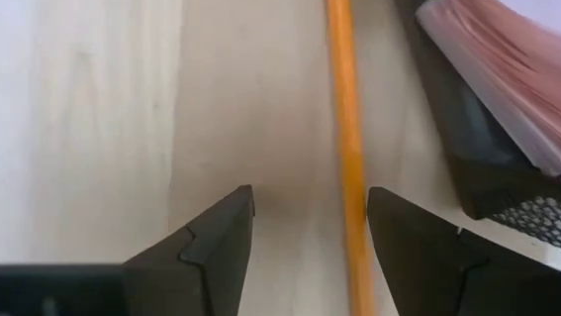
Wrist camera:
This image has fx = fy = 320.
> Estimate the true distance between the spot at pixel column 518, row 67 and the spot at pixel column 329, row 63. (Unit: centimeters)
roughly 5.7 cm
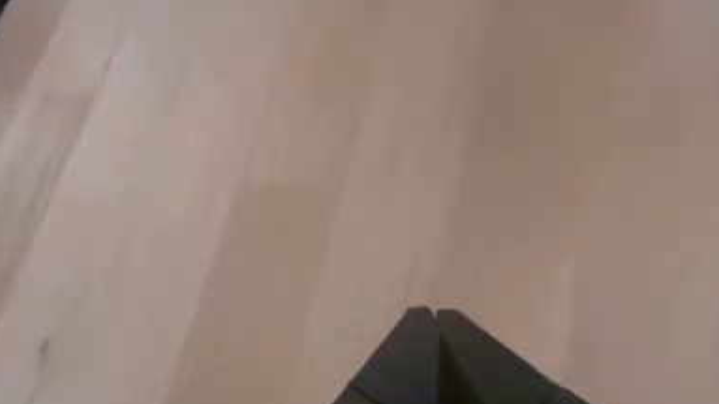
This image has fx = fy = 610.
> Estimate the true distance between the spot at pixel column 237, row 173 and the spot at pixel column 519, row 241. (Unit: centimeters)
roughly 12.3 cm
